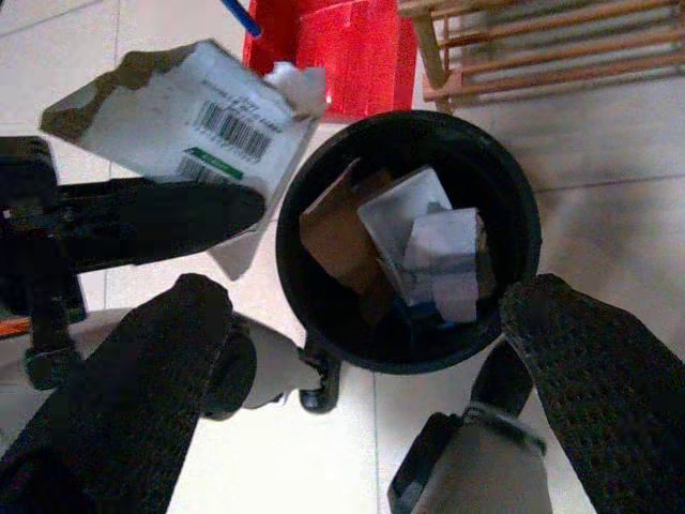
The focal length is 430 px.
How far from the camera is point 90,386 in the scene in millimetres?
66

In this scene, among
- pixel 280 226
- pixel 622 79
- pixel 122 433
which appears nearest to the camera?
pixel 122 433

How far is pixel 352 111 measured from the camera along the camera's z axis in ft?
2.202

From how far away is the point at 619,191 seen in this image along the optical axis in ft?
1.863

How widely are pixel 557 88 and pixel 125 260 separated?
607mm

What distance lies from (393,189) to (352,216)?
2.28 inches

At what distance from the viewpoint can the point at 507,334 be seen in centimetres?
10.1

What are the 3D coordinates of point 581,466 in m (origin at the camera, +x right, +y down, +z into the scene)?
(0.041, 0.037, 0.074)

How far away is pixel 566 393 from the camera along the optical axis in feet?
0.257

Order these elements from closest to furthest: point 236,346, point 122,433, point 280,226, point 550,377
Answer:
point 122,433 < point 550,377 < point 236,346 < point 280,226

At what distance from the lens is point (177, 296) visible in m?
0.087

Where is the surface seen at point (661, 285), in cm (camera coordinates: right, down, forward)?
(40.3, 4.2, 54.6)

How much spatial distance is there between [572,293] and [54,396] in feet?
0.304

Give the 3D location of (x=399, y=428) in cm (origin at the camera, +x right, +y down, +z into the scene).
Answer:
(8.2, 25.4, 62.4)

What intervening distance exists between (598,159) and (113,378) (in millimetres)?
650

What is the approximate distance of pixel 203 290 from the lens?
0.091 meters

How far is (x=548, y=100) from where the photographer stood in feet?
1.943

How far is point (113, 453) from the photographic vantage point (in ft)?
0.197

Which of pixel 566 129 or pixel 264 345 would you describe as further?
pixel 566 129

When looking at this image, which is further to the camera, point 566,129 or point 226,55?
point 566,129

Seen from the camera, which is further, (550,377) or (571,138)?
(571,138)

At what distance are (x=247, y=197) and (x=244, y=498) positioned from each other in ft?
2.162

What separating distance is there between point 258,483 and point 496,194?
0.570m
